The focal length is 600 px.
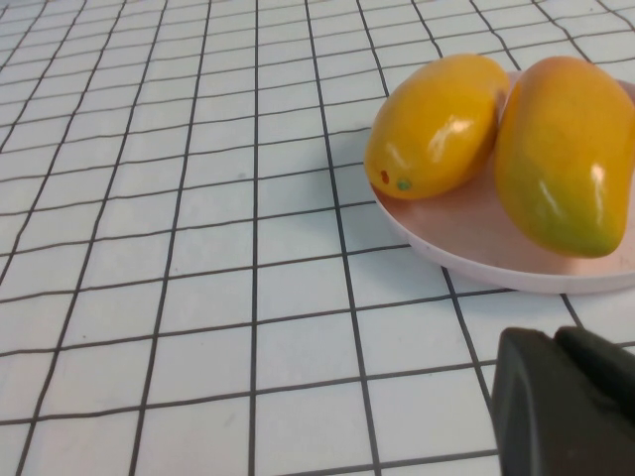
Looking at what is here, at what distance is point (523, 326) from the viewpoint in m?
0.27

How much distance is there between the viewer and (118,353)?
290 millimetres

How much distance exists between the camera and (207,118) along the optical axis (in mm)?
448

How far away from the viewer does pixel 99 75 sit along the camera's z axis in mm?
533

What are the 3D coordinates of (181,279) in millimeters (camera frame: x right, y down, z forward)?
(-71, 18, 323)

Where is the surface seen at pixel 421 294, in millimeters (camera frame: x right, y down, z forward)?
(52, 23, 290)

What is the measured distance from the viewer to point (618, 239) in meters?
0.26

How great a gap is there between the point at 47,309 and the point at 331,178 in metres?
0.18

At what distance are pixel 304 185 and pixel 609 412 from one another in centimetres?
29.7

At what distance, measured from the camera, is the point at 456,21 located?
504mm

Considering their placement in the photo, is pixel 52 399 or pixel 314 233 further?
pixel 314 233

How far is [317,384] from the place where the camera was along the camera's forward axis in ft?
0.86

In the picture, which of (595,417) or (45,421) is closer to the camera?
(595,417)

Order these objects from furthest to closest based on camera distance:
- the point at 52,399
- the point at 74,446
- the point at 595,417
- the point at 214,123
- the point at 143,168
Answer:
1. the point at 214,123
2. the point at 143,168
3. the point at 52,399
4. the point at 74,446
5. the point at 595,417

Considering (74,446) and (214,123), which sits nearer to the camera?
(74,446)

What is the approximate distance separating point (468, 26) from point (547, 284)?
0.996 feet

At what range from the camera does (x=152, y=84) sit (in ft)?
1.65

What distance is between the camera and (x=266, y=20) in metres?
0.57

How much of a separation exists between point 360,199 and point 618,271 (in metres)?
0.14

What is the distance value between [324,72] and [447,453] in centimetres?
32.9

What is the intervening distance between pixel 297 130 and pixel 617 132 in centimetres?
20.9

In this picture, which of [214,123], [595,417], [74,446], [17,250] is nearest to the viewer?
[595,417]

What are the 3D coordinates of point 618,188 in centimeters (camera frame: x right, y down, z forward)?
(13.1, -2.5, 26.0)
